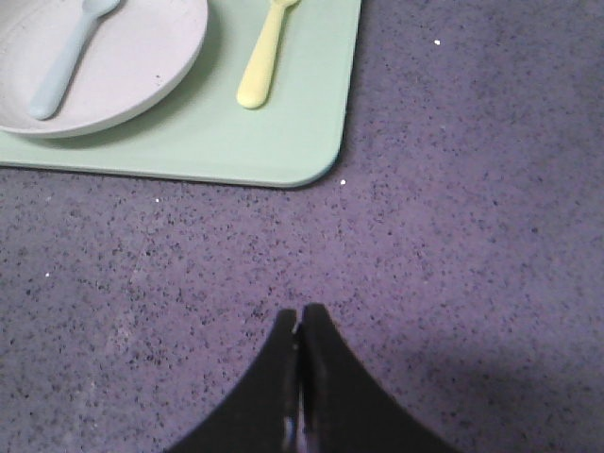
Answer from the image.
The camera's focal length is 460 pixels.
Operator: Is it point (186, 289) or point (285, 348) that's farther from the camera?
Robot: point (186, 289)
Operator: camera to point (526, 431) longer than camera to point (35, 151)? True or false?
Robot: False
Operator: Is point (82, 108) further back in the scene than point (466, 405)? True or false?
Robot: True
Operator: Between point (60, 76) and point (35, 151), what's the distance? Use millimeters. Digits only.
Robot: 66
